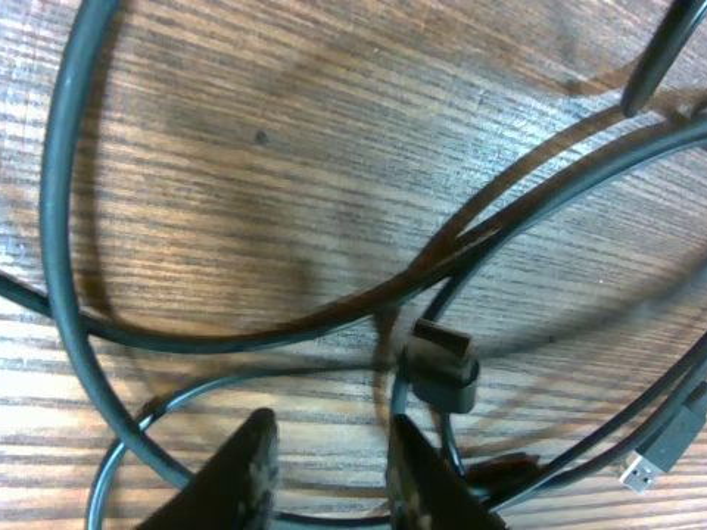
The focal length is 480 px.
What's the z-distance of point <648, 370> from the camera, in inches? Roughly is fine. 7 in
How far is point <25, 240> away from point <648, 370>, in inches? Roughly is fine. 7 in
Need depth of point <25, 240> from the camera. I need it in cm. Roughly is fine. 8 cm
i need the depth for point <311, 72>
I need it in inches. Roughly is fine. 3 in
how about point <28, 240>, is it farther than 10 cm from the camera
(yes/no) No
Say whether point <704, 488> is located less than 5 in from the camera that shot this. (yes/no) No
